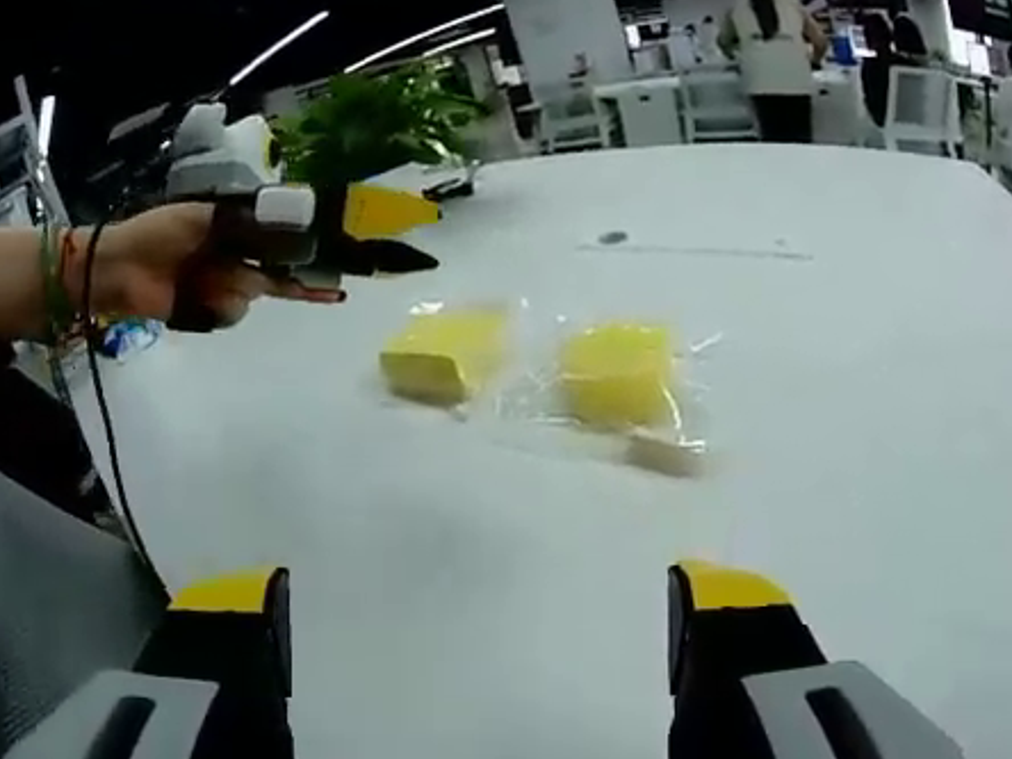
Does moving the yellow block seen at [614, 363] leftward, as the camera sees it, eat into the gap between it and the green plant? yes
Is the green plant the wrong answer to 'which is more to the left in this image, the green plant or the yellow block seen at [614, 363]?' no
Which statement about distance from the camera is true: the yellow block seen at [614, 363] is nearer or the green plant is nearer? the yellow block is nearer
Which statement about distance from the camera is true: the yellow block seen at [614, 363] is nearer or the green plant is nearer? the yellow block is nearer
